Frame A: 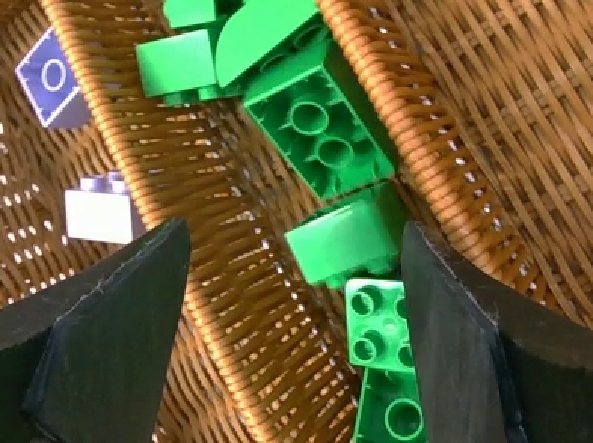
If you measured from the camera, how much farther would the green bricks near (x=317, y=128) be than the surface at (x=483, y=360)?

about 11.5 centimeters

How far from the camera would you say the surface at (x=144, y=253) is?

about 11.9 centimeters

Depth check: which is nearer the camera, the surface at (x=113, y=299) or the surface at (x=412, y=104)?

the surface at (x=113, y=299)

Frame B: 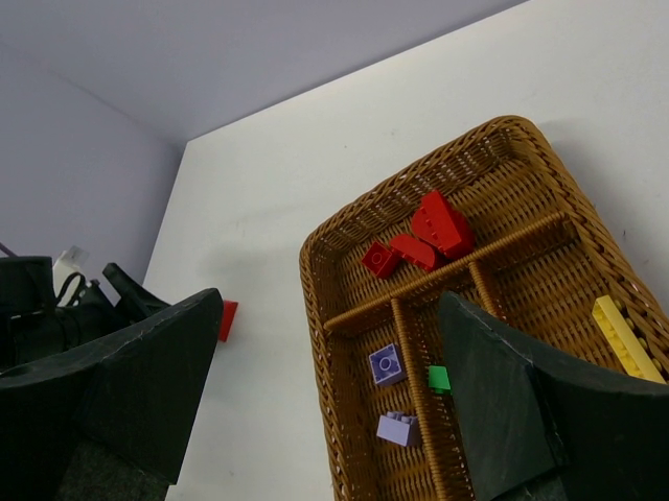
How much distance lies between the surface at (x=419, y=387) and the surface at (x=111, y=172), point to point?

about 79.7 centimeters

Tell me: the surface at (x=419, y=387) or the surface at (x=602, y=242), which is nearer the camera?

the surface at (x=602, y=242)

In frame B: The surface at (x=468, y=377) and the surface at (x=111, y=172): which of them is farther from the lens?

the surface at (x=111, y=172)

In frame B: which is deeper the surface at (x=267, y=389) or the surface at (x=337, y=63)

the surface at (x=337, y=63)

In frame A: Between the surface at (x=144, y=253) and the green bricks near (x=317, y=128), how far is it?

about 8.8 centimeters

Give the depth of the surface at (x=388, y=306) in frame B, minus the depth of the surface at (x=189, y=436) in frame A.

14.4 centimeters

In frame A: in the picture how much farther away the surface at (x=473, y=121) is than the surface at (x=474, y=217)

about 3.7 centimeters

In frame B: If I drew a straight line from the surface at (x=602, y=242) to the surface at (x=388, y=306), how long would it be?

about 19.5 centimeters

